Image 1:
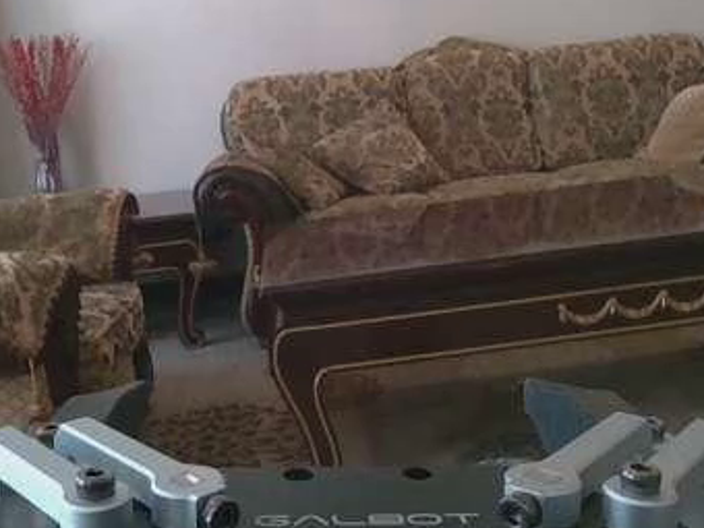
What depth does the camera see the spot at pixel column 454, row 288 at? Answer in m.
1.71 meters
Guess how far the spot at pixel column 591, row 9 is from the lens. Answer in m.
3.68 meters
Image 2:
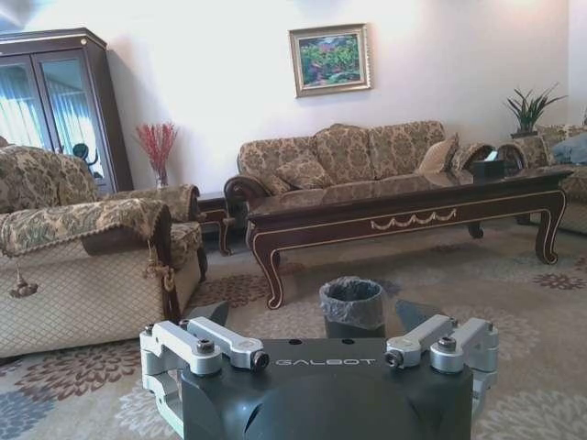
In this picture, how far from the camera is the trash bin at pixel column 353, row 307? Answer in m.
1.19 meters
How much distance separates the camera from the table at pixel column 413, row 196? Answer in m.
1.81 meters
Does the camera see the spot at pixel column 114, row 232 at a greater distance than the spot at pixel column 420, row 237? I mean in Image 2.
no
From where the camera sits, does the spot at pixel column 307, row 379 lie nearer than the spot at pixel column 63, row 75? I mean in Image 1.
yes
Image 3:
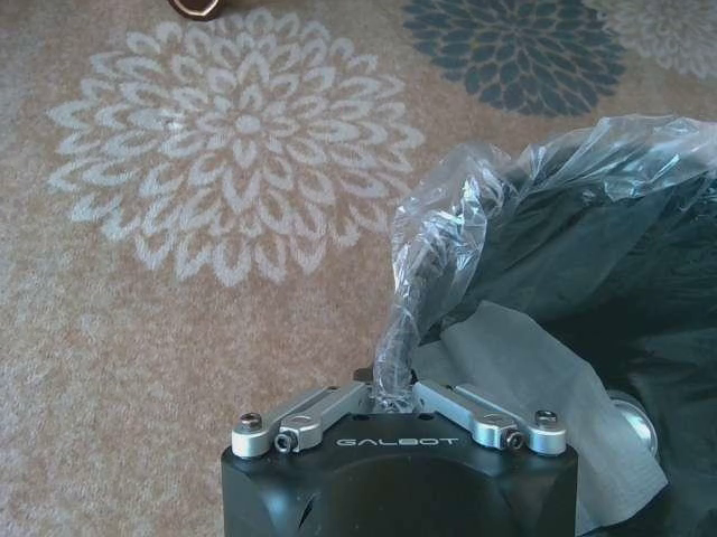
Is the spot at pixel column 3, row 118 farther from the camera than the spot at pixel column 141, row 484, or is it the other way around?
the spot at pixel column 3, row 118
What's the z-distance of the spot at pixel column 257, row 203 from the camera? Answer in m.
0.51 meters
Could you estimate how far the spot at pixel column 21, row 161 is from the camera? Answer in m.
0.49 meters
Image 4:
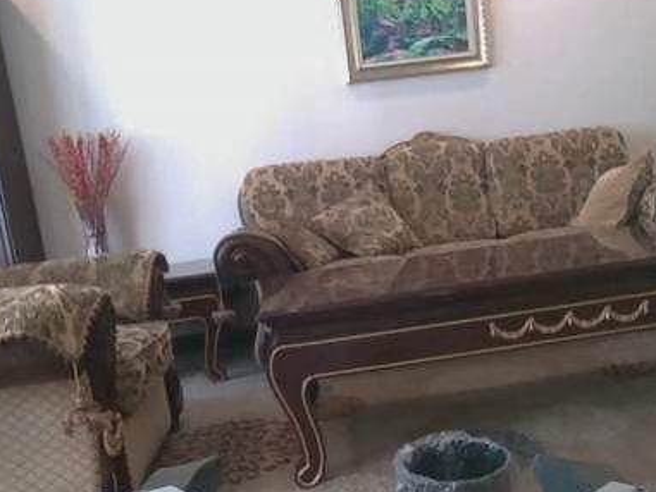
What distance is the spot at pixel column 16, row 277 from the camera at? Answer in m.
2.26 meters
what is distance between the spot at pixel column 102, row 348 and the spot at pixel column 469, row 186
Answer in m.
2.39 meters
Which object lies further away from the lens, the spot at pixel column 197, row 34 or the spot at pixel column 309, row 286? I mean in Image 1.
the spot at pixel column 197, row 34
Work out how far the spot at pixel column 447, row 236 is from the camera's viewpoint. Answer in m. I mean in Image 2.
2.80 meters
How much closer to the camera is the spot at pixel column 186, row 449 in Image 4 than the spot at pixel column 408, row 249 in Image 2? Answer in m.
0.36 meters
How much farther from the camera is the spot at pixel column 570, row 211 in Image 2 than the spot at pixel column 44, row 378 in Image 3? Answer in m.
1.92 meters
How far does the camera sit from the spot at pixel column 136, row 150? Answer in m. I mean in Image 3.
0.52 meters
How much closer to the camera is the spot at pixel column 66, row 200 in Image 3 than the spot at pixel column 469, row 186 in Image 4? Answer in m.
3.10 meters
